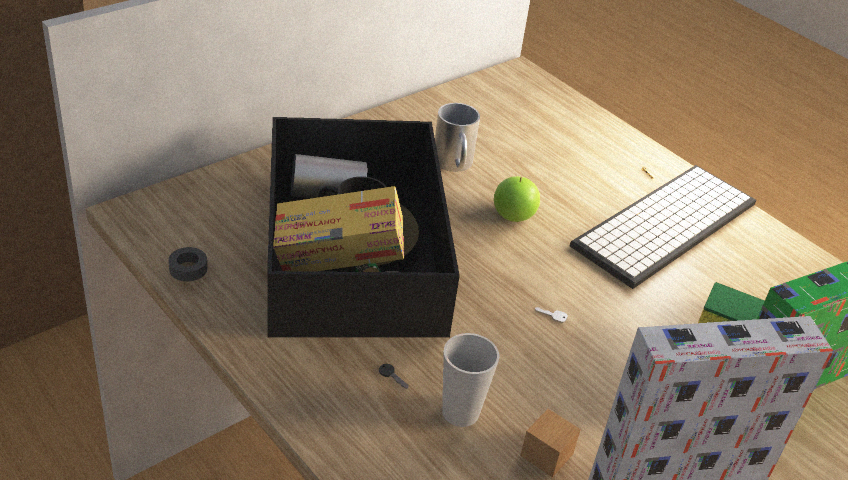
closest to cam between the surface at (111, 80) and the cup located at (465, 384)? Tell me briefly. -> Going with the cup located at (465, 384).
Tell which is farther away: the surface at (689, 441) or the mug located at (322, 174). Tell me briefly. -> The more distant is the mug located at (322, 174).
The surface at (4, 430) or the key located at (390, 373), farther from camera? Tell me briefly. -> The surface at (4, 430) is further.
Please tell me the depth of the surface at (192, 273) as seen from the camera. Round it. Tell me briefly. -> Somewhere near 5 feet.
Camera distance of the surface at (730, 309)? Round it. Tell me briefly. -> The surface at (730, 309) sits about 5 feet away.
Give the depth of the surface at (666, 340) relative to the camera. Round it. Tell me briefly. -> It's 4 feet away.
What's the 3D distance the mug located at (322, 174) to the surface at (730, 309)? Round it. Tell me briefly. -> Around 2 feet.
